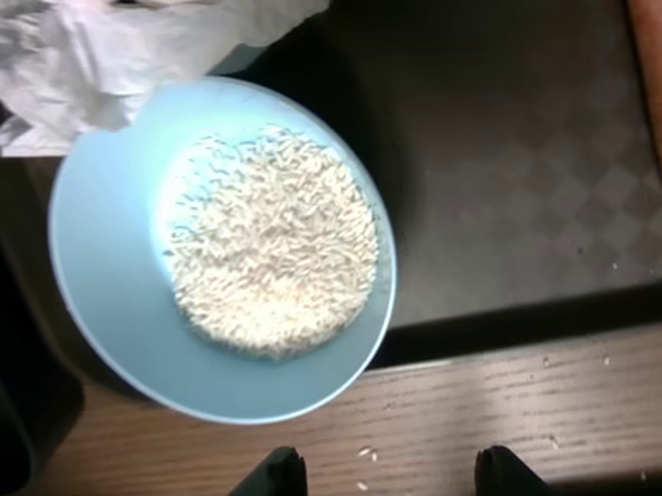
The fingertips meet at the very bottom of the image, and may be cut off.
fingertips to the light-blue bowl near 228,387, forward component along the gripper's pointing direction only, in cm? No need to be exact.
10 cm
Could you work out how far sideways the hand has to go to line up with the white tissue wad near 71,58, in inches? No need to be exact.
left 3 in
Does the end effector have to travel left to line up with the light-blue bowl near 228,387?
yes
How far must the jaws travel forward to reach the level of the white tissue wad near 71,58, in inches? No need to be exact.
3 in
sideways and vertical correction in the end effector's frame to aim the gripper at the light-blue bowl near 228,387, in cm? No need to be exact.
left 6 cm / down 5 cm
